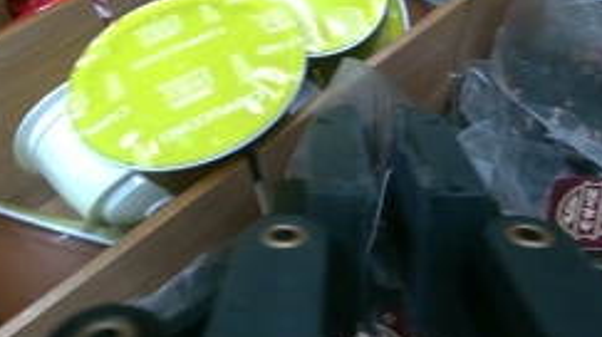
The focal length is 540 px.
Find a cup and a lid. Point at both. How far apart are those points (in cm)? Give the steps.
Cup: pixel (110, 194), depth ≈ 13.9 cm
Lid: pixel (187, 73), depth ≈ 11.5 cm
Gap across the image ≈ 4.0 cm
Depth gap = 13.9 - 11.5 = 2.4 cm
Total distance = √(gap across the image² + depth gap²) = √(4.0² + 2.4²) = 4.7 cm
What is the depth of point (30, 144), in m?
0.142
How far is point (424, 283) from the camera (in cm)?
7.6
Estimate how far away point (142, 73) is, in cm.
11.6
